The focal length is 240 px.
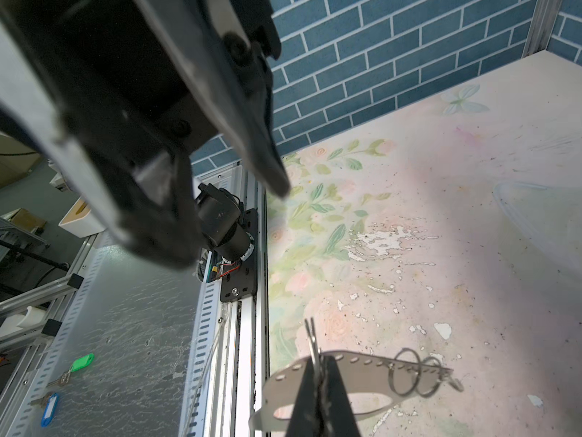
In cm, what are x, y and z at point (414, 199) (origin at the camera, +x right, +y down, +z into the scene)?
(22.5, -3.2, 42.4)

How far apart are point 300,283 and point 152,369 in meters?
0.287

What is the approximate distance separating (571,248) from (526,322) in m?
0.120

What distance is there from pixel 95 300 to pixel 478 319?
2.505ft

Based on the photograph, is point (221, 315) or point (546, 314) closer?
point (546, 314)

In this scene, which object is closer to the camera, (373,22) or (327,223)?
(327,223)

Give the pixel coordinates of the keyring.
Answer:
(419, 374)

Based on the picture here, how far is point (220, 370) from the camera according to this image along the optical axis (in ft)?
1.271

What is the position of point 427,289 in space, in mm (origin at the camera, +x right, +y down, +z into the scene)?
(196, 95, 328)

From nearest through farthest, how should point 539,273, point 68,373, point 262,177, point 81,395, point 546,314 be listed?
point 262,177, point 546,314, point 539,273, point 81,395, point 68,373

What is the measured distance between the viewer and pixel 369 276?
375 millimetres

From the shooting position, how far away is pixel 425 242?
37.0 centimetres

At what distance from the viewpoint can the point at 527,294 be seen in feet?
0.904

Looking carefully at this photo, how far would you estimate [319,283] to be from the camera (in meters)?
0.405

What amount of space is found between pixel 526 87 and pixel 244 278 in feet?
2.238

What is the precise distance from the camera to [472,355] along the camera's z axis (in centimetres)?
26.6

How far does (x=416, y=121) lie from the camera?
54.4 centimetres

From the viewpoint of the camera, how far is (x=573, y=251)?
0.920 ft
